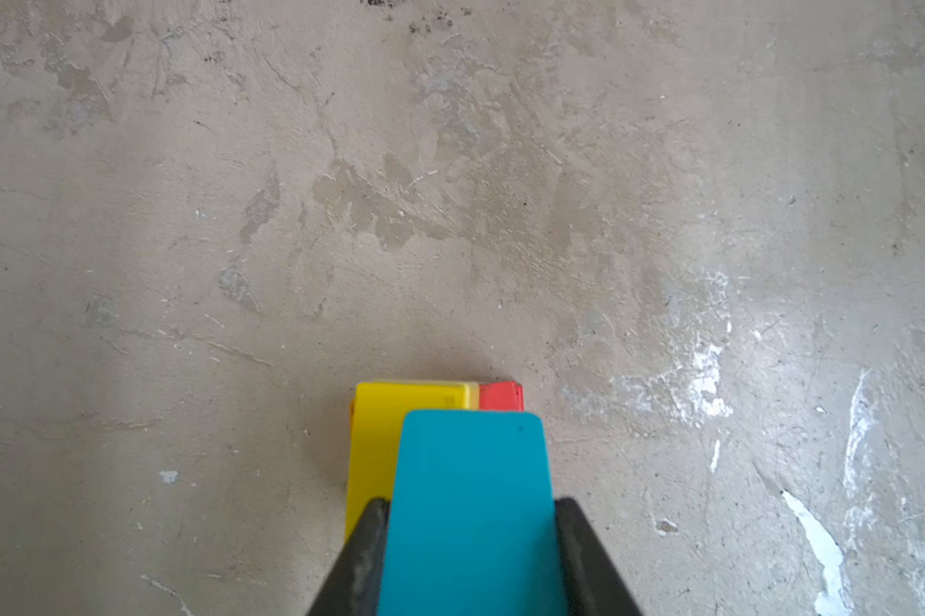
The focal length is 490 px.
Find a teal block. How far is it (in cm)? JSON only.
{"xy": [470, 607], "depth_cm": 7.6}
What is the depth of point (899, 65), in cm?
25.1
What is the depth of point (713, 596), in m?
0.20
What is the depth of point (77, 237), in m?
0.26
